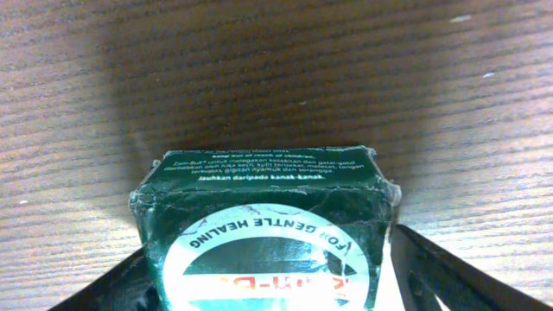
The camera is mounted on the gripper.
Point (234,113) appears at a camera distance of 8.3 centimetres.
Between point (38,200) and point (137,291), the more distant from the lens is point (38,200).
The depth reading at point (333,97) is 8.0 centimetres.
